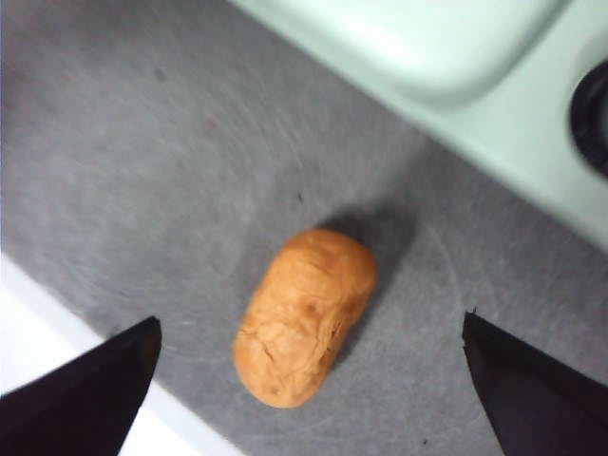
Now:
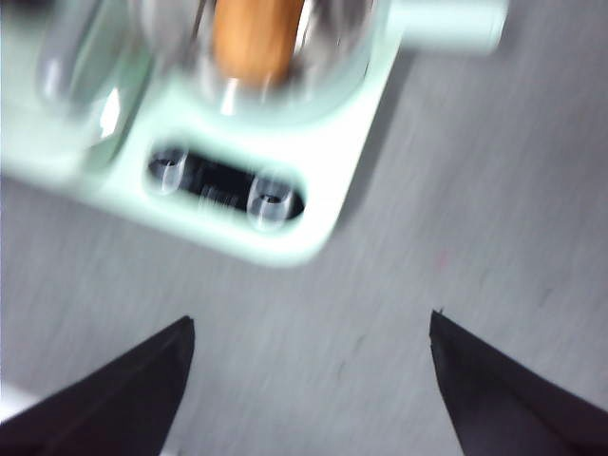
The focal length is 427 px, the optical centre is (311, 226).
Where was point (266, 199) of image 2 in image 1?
out of view
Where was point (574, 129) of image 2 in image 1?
out of view
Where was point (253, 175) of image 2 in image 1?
out of view
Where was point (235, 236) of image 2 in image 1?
out of view
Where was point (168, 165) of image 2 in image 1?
out of view
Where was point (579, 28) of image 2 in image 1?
out of view
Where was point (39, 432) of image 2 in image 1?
on the gripper
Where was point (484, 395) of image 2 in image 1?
on the gripper
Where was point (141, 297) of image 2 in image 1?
[423, 317]
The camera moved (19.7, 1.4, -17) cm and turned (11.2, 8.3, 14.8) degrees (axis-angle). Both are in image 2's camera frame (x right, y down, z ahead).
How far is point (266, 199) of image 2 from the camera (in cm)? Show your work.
In image 1: out of view, so can't triangulate
Estimated depth ≈ 32.1 cm
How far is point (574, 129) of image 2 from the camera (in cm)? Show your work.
In image 1: out of view, so can't triangulate
Estimated depth ≈ 38.4 cm
